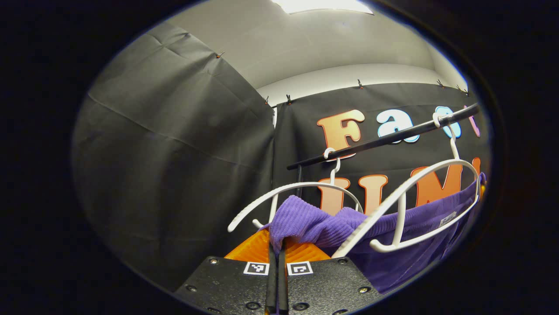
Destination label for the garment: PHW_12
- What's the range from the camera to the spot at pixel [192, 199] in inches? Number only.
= 15.9
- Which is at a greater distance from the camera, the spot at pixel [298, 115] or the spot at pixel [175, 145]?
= spot at pixel [298, 115]
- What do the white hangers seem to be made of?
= Plastic
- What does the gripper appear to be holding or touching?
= Purple ribbed fabric
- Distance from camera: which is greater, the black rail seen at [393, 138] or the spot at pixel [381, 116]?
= spot at pixel [381, 116]
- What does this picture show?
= A wide-angle view from a gripper shows white hangers, a black rail and purple fabric in front of a black backdrop with colourful letters.
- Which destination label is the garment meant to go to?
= PHW_12
